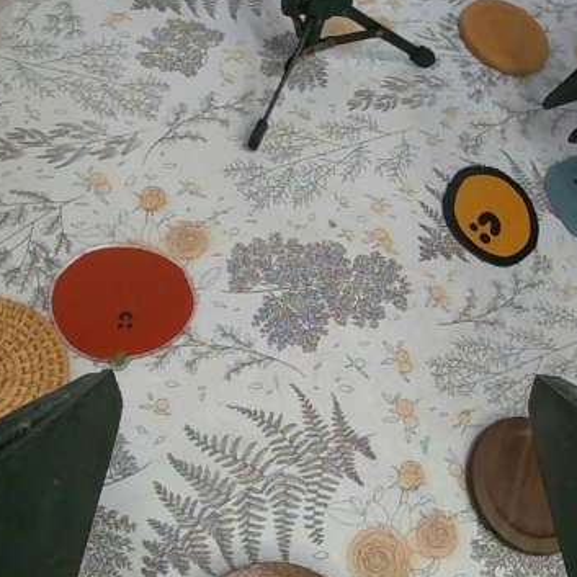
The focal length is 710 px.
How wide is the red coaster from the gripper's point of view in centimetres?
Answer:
8.6 cm
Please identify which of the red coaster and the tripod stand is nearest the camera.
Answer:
The red coaster
